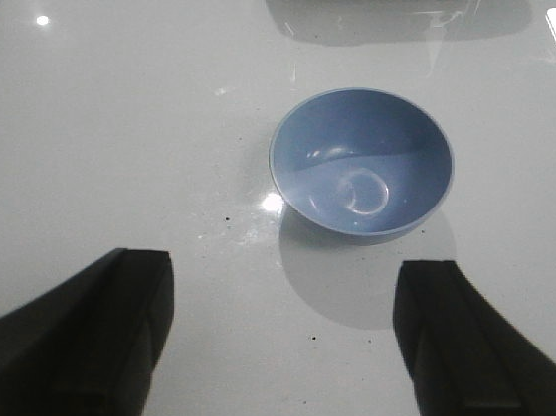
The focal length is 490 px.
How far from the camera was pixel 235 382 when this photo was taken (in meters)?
0.336

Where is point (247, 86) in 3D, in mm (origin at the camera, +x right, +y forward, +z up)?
(-30, 472, 119)

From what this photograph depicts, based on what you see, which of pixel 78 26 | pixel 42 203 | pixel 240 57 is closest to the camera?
pixel 42 203

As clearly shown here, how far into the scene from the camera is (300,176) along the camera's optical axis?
1.320 ft

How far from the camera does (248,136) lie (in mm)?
441

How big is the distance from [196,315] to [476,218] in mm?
229

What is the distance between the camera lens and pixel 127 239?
0.395m

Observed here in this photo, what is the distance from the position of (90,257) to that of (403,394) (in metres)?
0.250

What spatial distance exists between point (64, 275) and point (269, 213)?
0.534 ft

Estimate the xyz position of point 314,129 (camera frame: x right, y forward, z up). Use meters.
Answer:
(0.031, 0.402, 0.065)

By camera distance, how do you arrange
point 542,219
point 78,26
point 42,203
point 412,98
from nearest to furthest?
point 542,219
point 42,203
point 412,98
point 78,26

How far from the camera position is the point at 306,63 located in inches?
19.05

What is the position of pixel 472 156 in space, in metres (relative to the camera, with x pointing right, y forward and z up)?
(0.168, 0.416, 0.045)

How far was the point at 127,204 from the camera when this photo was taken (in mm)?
412

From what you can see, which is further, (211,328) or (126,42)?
(126,42)

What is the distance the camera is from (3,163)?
1.447 ft

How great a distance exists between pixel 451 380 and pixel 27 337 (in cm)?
6.6

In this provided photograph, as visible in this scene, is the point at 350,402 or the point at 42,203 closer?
the point at 350,402

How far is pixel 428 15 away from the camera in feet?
1.671

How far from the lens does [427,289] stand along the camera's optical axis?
0.326 feet

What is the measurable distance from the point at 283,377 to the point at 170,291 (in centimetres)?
24.4

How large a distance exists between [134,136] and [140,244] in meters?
0.112

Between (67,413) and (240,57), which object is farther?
(240,57)
